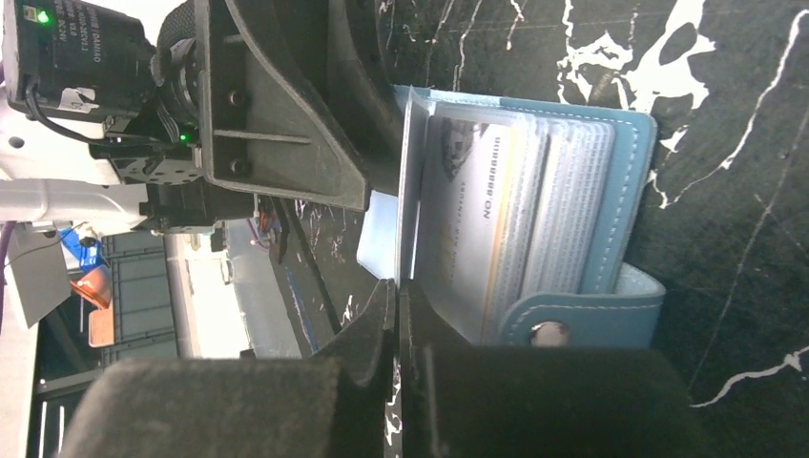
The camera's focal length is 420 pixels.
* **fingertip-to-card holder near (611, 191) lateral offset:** 5.7 centimetres to the right
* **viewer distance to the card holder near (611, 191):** 11.1 centimetres
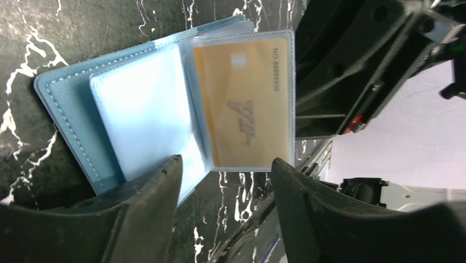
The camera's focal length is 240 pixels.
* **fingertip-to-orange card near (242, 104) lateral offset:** 1.0 centimetres to the right
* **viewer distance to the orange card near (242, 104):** 14.5 centimetres
